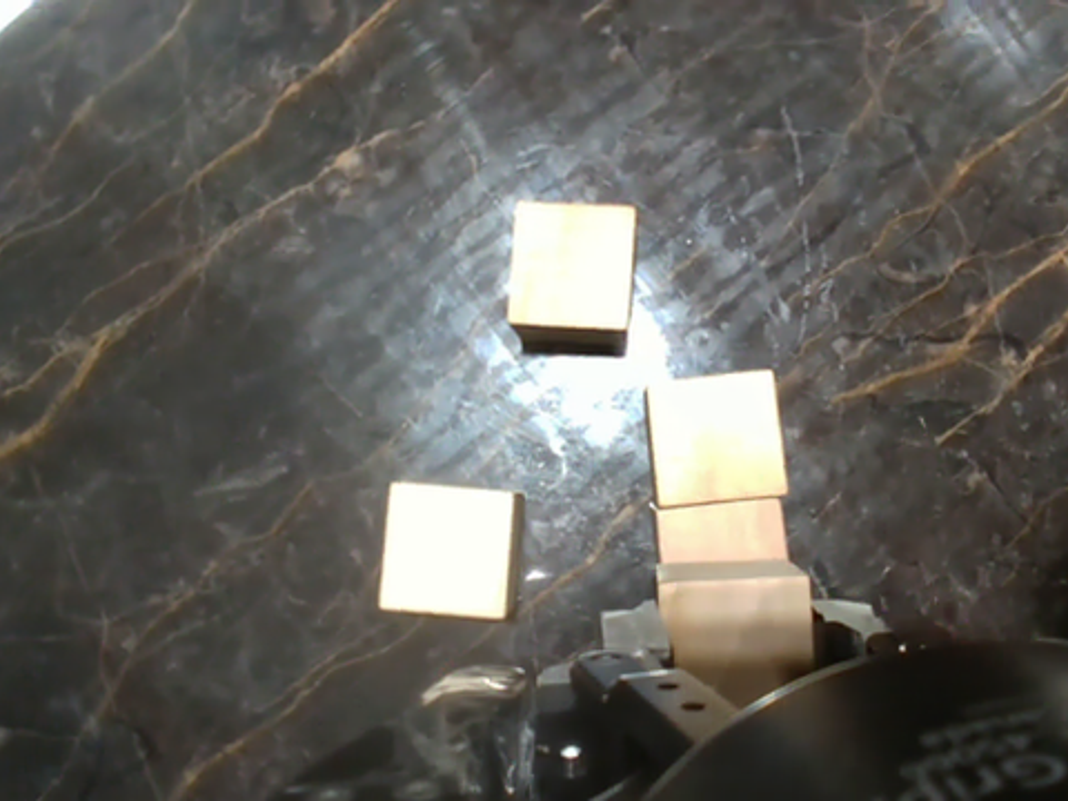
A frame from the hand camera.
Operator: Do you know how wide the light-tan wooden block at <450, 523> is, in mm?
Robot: 30 millimeters
